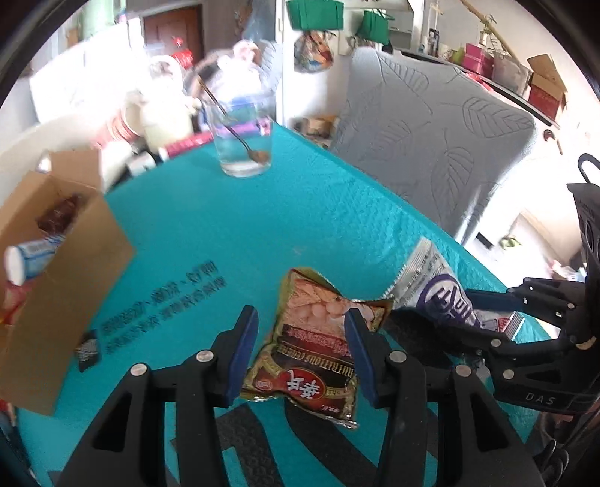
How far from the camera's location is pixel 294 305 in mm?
146

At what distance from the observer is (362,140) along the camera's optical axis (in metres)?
0.461

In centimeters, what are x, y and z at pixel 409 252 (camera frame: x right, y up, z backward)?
(11.2, 0.1, -21.5)

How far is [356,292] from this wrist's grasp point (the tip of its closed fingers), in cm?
7.5

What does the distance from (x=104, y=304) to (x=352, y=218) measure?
0.919 feet

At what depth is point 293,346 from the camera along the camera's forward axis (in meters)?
0.129

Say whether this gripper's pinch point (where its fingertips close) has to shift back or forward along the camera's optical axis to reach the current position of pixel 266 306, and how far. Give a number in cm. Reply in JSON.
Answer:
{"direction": "forward", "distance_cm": 4.8}

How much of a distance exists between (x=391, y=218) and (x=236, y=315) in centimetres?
19.2

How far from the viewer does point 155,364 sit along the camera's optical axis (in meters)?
0.140

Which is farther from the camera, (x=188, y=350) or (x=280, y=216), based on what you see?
(x=280, y=216)

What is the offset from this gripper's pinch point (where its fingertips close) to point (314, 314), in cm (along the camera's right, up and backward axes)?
(1.0, -0.3, -1.0)

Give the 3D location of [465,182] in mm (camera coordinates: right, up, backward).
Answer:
(303, 130, -323)

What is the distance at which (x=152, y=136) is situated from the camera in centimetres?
32.1

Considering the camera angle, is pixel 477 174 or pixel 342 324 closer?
pixel 342 324

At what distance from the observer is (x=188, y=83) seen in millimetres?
430

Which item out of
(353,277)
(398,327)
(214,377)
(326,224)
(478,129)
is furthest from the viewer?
(478,129)

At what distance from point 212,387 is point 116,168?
436mm

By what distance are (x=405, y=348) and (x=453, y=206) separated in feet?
1.068

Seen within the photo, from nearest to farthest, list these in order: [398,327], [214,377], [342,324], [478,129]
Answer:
[214,377], [342,324], [398,327], [478,129]

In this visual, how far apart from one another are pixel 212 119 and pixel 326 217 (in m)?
0.180

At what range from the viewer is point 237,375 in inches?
2.93

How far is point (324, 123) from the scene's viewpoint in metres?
1.665

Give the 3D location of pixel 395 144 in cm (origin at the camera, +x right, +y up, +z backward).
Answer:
(20.0, 22.7, -40.8)

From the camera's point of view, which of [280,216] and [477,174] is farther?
[477,174]

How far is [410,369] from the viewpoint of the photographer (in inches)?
2.59

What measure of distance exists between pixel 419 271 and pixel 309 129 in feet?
6.058

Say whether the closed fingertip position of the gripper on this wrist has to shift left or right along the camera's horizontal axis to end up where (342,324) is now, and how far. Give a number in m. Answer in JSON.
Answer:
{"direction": "right", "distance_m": 0.027}
